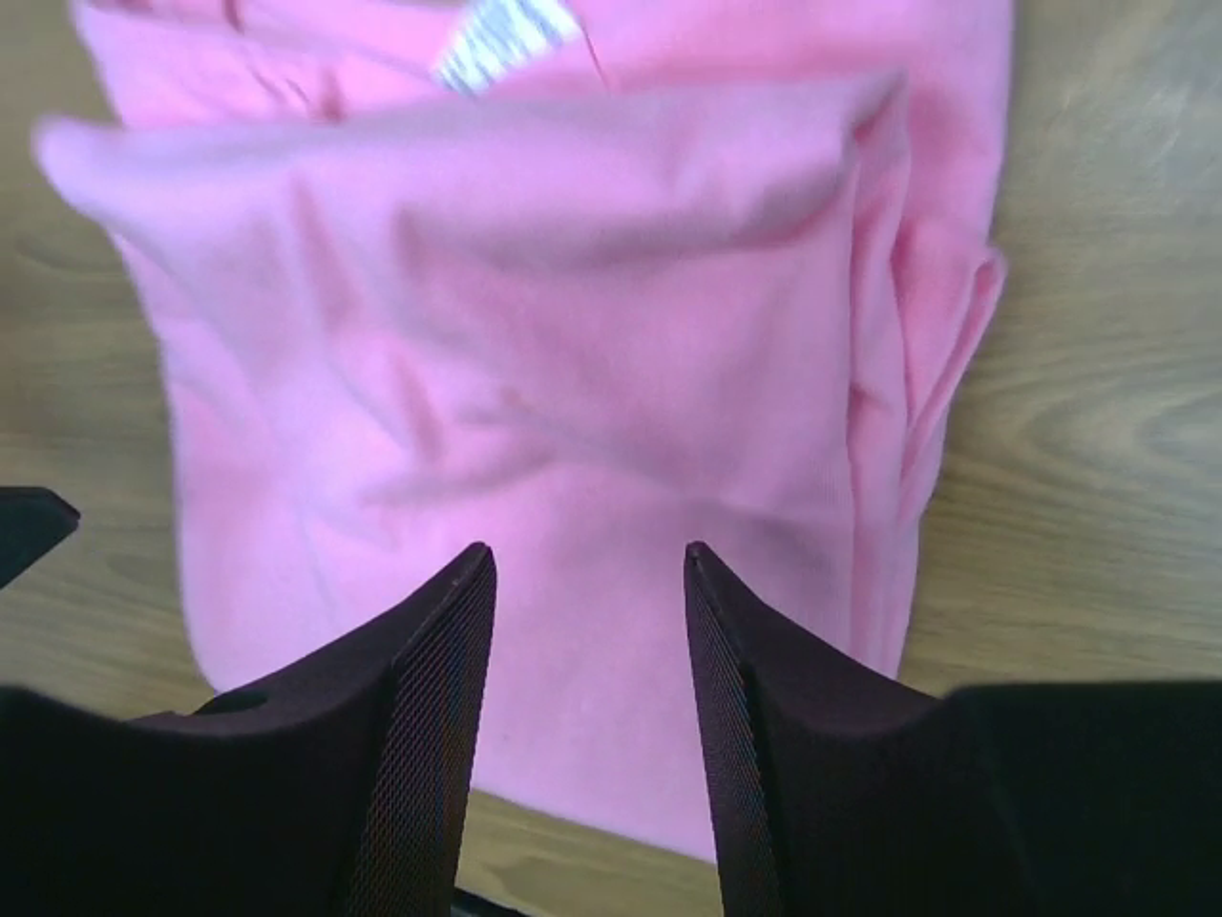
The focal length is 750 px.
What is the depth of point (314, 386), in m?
0.191
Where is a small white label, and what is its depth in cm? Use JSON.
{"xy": [503, 37], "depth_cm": 17.8}
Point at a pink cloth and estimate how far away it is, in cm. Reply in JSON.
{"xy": [600, 314], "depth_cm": 16.1}
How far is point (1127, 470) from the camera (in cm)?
15.0
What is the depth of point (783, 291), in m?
0.150
